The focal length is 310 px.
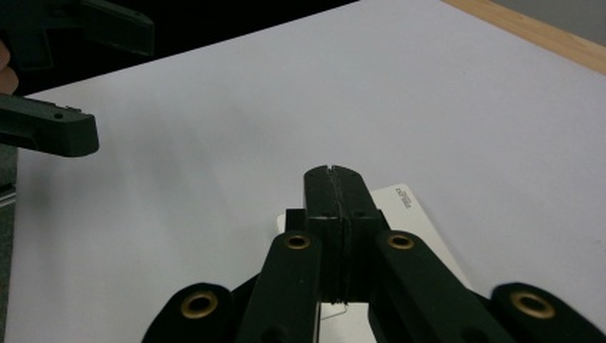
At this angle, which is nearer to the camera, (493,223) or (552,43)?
(493,223)

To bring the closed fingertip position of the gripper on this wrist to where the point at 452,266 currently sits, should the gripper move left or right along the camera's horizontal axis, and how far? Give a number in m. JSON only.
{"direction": "right", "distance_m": 0.068}

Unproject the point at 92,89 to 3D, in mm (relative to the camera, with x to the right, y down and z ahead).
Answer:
(-221, -86, 324)

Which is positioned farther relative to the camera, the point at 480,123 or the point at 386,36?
the point at 386,36

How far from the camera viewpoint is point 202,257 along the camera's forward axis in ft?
0.642

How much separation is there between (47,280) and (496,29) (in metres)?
0.477

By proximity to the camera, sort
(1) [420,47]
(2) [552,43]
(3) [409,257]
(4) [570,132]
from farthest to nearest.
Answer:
(2) [552,43] → (1) [420,47] → (4) [570,132] → (3) [409,257]

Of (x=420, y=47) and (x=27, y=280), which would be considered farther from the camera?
(x=420, y=47)

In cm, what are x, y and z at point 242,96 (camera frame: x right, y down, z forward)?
(-5.9, -7.3, 30.3)

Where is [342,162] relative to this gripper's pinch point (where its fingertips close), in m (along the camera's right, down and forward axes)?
(0.022, -0.014, 0.129)

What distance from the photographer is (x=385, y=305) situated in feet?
0.215

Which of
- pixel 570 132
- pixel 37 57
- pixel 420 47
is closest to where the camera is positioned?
pixel 37 57

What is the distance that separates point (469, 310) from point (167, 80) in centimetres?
34.7

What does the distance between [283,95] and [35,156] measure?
0.729ft

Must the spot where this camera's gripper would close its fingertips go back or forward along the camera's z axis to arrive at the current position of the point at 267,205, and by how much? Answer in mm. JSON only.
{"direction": "forward", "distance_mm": 106}

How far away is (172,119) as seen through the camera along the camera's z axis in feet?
0.938

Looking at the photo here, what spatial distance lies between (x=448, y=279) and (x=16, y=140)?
170 millimetres

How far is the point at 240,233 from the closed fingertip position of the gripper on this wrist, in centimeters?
11.1

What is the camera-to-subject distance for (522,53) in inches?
12.71

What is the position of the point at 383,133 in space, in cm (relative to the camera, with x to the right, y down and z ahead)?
(6.8, -3.1, 25.9)

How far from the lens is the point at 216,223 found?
0.212 m

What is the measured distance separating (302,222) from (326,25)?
1.196 ft

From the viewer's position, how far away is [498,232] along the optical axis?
0.195m

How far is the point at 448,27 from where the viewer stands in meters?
0.366

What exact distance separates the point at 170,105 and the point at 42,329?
200 mm

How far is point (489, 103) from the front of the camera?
0.275 m

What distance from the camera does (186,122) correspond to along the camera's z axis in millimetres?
283
